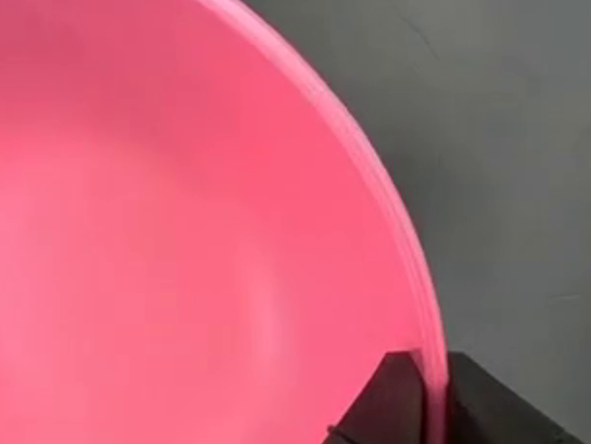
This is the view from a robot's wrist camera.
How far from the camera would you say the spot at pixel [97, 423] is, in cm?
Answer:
15.1 centimeters
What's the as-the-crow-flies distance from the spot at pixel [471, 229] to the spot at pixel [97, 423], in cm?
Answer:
19.2 centimeters
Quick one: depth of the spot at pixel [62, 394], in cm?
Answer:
15.2 centimeters
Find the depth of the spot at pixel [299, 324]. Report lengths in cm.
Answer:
13.4 centimeters
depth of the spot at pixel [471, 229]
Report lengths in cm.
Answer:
28.5 centimeters
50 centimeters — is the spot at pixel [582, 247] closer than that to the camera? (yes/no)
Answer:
yes
